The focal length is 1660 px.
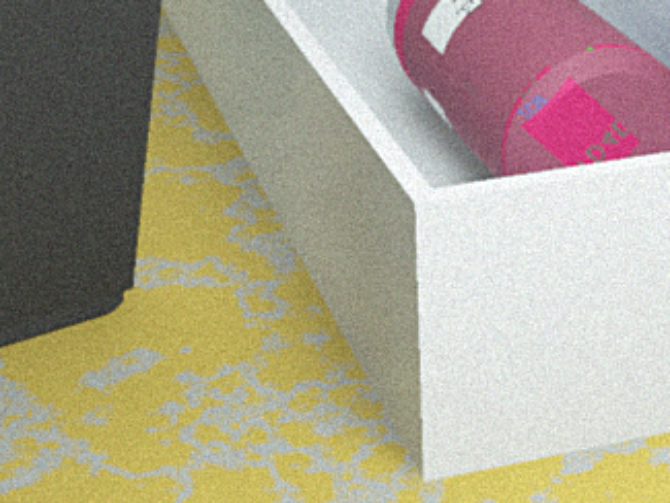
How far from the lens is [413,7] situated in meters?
0.581

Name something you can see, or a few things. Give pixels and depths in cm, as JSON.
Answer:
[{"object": "jar", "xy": [528, 64], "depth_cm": 49.8}]

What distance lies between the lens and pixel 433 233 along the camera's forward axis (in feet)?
1.242

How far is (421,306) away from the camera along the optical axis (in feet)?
1.267

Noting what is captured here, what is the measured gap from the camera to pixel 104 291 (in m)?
0.483

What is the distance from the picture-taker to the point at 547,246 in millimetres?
388
